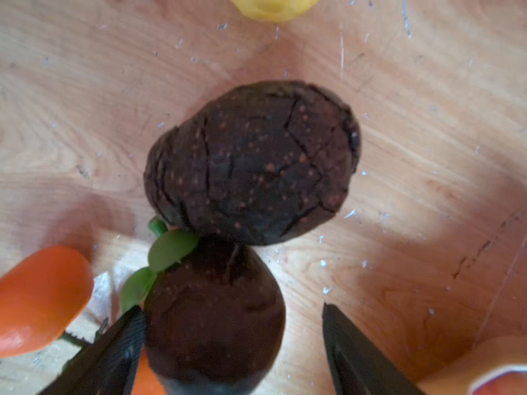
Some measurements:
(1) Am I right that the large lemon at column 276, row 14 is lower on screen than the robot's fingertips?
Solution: No.
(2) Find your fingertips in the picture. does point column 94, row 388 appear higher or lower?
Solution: In the picture, point column 94, row 388 appears lower than the fingertips.
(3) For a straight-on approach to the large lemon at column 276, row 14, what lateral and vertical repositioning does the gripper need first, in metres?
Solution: It needs 0.019 m to the right and 0.106 m up.
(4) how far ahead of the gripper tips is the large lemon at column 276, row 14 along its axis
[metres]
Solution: 0.046 m more.
